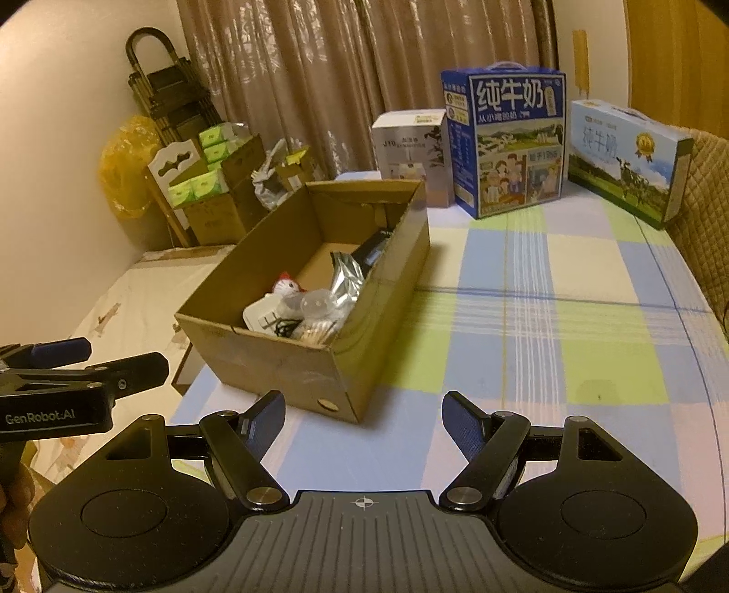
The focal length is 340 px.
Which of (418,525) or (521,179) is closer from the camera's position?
(418,525)

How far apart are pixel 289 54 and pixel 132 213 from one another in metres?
1.111

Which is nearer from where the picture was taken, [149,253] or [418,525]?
[418,525]

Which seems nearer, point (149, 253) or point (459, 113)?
point (459, 113)

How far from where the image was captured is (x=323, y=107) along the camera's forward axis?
1514 mm

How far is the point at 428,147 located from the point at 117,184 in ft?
4.586

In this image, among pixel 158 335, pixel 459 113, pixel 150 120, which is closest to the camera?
pixel 459 113

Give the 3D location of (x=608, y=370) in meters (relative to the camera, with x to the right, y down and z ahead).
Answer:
(0.296, 0.067, 0.333)

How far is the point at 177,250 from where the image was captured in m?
1.407

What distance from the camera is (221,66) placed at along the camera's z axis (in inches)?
56.81

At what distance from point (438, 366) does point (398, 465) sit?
0.429 ft

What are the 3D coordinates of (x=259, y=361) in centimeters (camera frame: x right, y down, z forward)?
(-10.6, 4.7, 33.5)

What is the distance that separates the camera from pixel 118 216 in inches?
51.75

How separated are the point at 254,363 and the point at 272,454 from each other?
105 mm

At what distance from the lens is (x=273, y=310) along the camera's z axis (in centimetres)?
44.9

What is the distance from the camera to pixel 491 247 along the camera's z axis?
0.543 m

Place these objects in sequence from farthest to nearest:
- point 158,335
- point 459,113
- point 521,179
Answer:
point 158,335 > point 521,179 > point 459,113

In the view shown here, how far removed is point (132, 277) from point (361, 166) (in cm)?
132.6

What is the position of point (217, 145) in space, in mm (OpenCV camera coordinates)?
(-668, -774, 1317)

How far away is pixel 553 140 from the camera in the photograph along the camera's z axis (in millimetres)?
518

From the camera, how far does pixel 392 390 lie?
38.7 cm

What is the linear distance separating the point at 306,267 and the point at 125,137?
1329mm

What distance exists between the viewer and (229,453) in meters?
0.071
